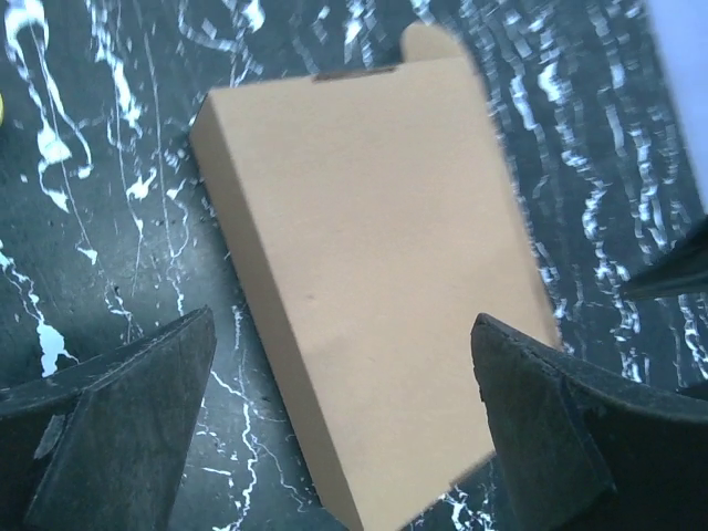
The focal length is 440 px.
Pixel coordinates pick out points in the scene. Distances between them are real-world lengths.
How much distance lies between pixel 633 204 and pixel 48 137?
559 millimetres

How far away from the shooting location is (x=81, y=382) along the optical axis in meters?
0.085

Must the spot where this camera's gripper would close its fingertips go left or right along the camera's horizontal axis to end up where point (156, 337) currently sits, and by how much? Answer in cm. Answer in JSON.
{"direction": "left", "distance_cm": 4.8}

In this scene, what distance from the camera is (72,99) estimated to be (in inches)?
9.57

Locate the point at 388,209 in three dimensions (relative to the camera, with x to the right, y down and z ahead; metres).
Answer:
(0.026, -0.035, 0.260)

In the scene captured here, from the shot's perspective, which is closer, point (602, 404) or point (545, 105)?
point (602, 404)

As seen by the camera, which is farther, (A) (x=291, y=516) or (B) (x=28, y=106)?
(A) (x=291, y=516)

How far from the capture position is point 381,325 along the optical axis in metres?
0.251

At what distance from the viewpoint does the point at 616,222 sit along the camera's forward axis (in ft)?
1.558

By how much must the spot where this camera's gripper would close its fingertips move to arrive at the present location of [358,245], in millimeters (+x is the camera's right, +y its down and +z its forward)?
(9, -32, 99)

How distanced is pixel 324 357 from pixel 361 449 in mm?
56

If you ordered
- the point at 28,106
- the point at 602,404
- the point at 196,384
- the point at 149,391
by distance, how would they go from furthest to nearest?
the point at 28,106 → the point at 196,384 → the point at 149,391 → the point at 602,404

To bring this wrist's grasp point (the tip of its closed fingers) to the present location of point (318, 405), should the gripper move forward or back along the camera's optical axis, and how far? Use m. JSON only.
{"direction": "forward", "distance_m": 0.082}

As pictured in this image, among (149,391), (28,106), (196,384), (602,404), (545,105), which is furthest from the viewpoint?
(545,105)

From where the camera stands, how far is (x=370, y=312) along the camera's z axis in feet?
0.815

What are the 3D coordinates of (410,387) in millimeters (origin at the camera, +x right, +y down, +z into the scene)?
(38, 71, 256)

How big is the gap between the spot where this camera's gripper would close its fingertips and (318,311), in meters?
0.086

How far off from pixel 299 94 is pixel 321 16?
125mm

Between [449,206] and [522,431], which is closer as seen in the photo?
[522,431]

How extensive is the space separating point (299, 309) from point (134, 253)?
0.105 metres

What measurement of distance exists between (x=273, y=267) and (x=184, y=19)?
18.0 cm

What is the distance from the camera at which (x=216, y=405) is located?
0.869 feet

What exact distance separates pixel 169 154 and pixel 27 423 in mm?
231

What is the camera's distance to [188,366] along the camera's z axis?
0.126 meters

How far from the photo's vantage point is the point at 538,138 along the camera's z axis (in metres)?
0.425

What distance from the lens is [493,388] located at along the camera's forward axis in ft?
0.410

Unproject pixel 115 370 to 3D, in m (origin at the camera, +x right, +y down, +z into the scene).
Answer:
(-0.049, 0.022, 0.091)
